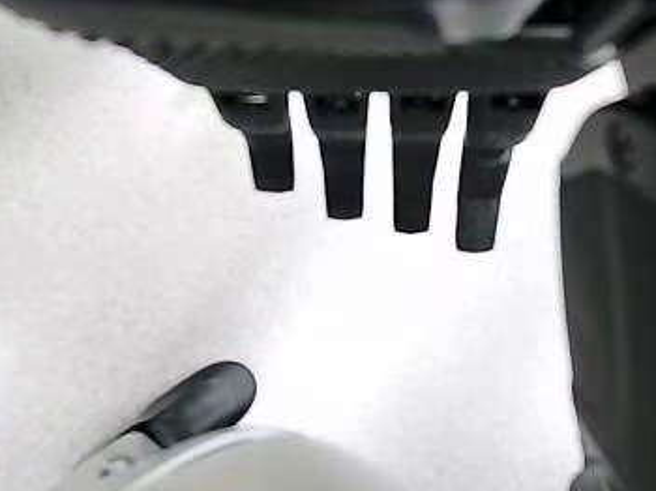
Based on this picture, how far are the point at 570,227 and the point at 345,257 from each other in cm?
61.9

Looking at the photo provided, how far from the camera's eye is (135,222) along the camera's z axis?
600mm

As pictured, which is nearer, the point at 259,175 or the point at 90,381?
the point at 259,175

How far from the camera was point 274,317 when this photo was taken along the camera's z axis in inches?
25.87

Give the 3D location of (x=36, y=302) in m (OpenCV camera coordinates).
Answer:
(-0.277, 0.056, 0.573)

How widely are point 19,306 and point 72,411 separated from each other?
11.4 centimetres

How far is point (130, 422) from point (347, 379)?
25.2cm

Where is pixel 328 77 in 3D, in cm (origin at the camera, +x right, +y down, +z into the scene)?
(0.0, -2.4, 8.4)

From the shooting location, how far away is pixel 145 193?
1.977ft

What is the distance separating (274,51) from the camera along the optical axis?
0.248 feet

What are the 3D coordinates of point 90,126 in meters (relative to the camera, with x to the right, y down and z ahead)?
(-0.231, -0.116, 0.590)

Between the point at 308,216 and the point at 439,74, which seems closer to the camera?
the point at 439,74

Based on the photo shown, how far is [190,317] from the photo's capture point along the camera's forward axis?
62.1 cm

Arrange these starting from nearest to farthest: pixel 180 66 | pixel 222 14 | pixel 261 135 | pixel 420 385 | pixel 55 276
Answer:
pixel 222 14, pixel 180 66, pixel 261 135, pixel 55 276, pixel 420 385

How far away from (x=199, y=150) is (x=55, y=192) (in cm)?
14.3

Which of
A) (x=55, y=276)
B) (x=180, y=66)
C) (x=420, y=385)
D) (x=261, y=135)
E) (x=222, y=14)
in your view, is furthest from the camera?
(x=420, y=385)

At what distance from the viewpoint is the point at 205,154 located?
62.1 cm

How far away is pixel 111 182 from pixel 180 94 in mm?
115

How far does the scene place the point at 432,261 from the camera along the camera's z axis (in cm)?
77.4

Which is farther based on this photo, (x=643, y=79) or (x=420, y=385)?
(x=420, y=385)

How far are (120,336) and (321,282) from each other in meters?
0.224

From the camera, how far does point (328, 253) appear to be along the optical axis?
2.233ft

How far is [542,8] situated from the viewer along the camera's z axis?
0.199ft
